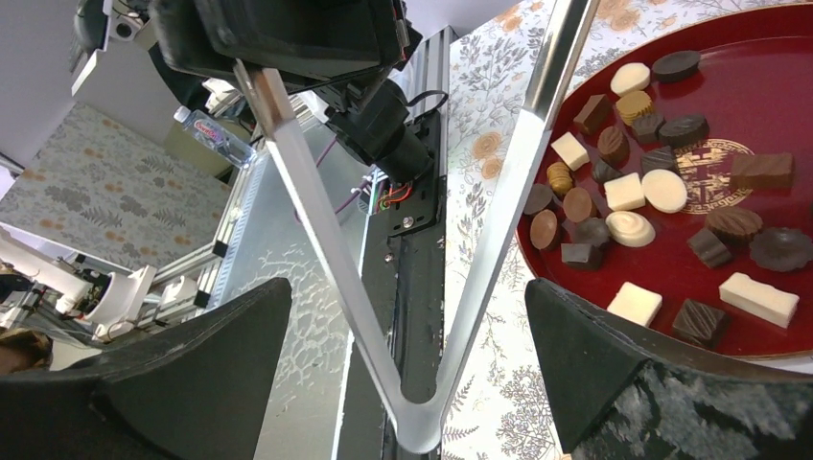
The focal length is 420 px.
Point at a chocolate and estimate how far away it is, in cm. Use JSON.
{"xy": [780, 244], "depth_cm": 25.6}
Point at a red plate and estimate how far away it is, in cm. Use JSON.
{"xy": [749, 90], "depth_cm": 33.3}
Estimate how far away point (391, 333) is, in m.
0.441
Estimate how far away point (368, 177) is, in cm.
61.2
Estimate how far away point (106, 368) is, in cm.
6.7
